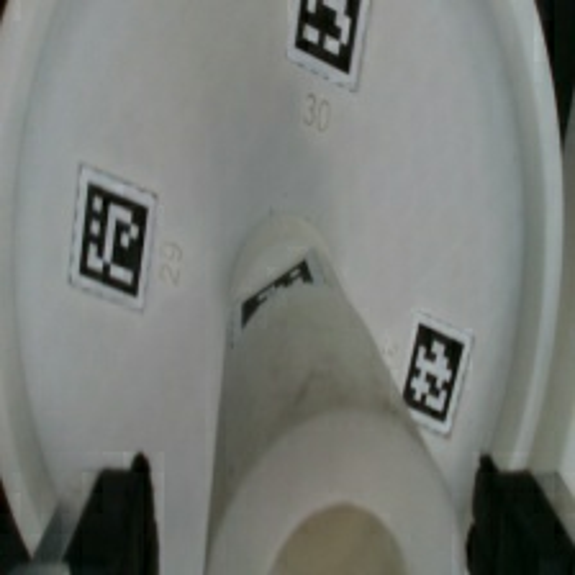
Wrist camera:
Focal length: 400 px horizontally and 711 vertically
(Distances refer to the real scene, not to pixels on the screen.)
[request] If I drew a straight line from the spot at pixel x=517, y=34 to the spot at pixel x=83, y=275, how long would it be?
[reply] 155 mm
[request] distance camera the spot at pixel x=206, y=337
[reply] 151 mm
[request] Check: the spot at pixel x=476, y=78 nearer than 300 mm to camera? (Y/N)
[reply] Y
[request] How far away from the viewer does the spot at pixel x=83, y=275 sit?
[reply] 142 mm
[request] need distance the spot at pixel x=476, y=78 to the spot at pixel x=173, y=383
[reply] 126 mm
